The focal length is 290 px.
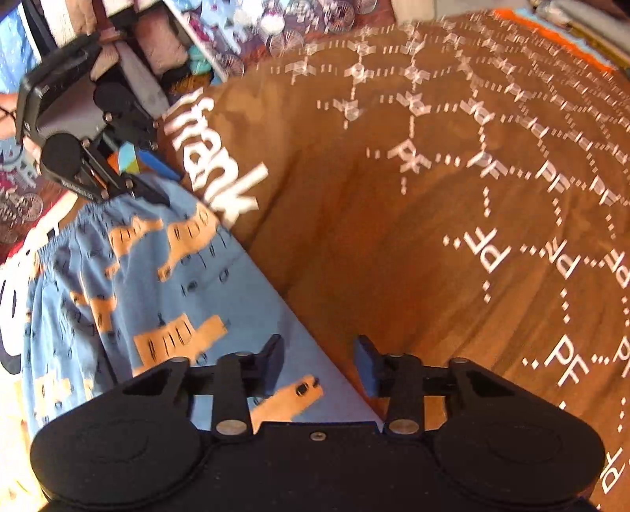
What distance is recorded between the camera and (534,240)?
0.17 m

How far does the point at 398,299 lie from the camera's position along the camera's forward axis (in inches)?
7.10

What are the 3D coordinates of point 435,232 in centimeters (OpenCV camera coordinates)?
(8.1, -2.7, 19.5)

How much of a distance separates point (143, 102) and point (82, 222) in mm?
645

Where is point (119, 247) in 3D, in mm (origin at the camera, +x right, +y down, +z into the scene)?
(-197, -24, 244)

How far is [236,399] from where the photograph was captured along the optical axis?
0.219ft

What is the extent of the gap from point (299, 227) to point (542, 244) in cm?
18.6

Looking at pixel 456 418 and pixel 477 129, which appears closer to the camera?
pixel 456 418

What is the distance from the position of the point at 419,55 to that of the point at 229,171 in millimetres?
291

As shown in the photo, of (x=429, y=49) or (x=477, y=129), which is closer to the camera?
(x=477, y=129)

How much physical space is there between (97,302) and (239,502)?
27.4cm

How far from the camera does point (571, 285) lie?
0.15 meters

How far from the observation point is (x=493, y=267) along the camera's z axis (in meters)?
0.17

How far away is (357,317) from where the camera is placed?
0.593ft

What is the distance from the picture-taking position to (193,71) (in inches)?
30.13

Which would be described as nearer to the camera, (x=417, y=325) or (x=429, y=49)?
(x=417, y=325)

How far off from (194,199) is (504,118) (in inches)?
12.63

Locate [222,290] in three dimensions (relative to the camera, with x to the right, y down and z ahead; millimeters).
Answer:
(-68, 13, 200)

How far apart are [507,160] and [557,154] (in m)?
0.07

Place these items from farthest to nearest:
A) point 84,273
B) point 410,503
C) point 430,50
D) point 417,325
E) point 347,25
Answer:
point 347,25 > point 430,50 > point 84,273 > point 417,325 > point 410,503

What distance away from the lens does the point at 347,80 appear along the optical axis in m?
0.29

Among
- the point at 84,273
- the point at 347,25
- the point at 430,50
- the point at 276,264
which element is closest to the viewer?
the point at 276,264

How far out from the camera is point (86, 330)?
0.21 m
